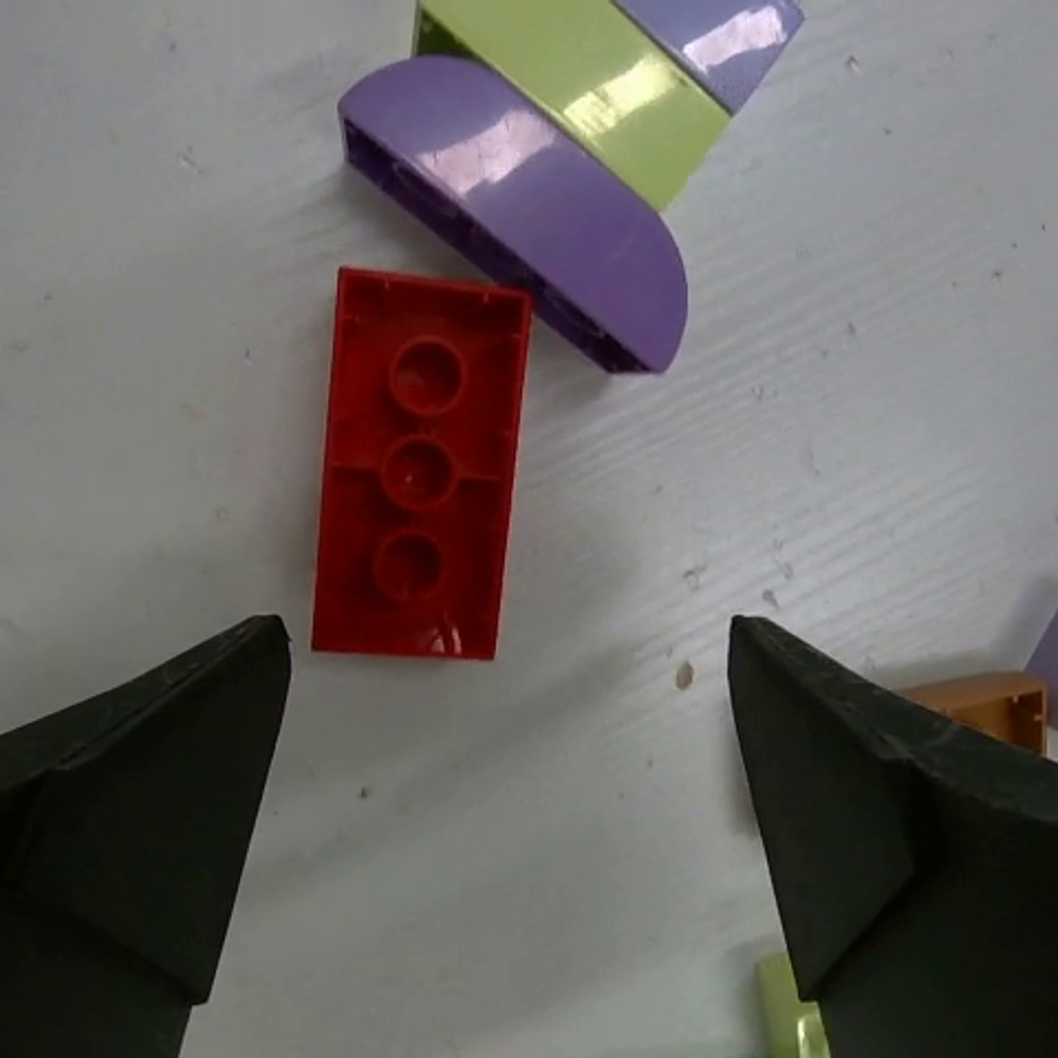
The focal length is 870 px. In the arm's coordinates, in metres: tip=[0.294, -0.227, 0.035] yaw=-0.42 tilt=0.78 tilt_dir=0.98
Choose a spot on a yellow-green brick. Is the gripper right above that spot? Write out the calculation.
Yellow-green brick: pixel (576, 56)
Where the gripper would land: (498, 630)
Offset right in the picture ~ 0.012 m
Offset up in the picture ~ 0.091 m
Picture right, in the arm's axes = (cos(yaw), sin(yaw)) = (cos(-0.42), sin(-0.42)) = (0.913, -0.408)
Picture up, in the arm's axes = (-sin(yaw), cos(yaw)) = (0.408, 0.913)
Move = offset right * picture right + offset up * picture up = 0.012 * (0.913, -0.408) + 0.091 * (0.408, 0.913) = (0.048, 0.078) m
New position = tip + move = (0.294, -0.227) + (0.048, 0.078) = (0.342, -0.149) m
Distance to move = sqrt(0.048**2 + 0.078**2) = 0.092 m
Lined up (within 0.02 m)? 0.092 >= 0.02, so no
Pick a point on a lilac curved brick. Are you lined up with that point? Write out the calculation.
Lilac curved brick: pixel (444, 133)
Where the gripper would land: (498, 630)
Offset right in the picture ~ -0.008 m
Offset up in the picture ~ 0.080 m
Picture right, in the arm's axes = (cos(yaw), sin(yaw)) = (cos(-0.42), sin(-0.42)) = (0.913, -0.408)
Picture up, in the arm's axes = (-sin(yaw), cos(yaw)) = (0.408, 0.913)
Move = offset right * picture right + offset up * picture up = -0.008 * (0.913, -0.408) + 0.080 * (0.408, 0.913) = (0.025, 0.076) m
New position = tip + move = (0.294, -0.227) + (0.025, 0.076) = (0.319, -0.151) m
Distance to move = sqrt(0.025**2 + 0.076**2) = 0.080 m
Lined up (within 0.02 m)? 0.080 >= 0.02, so no
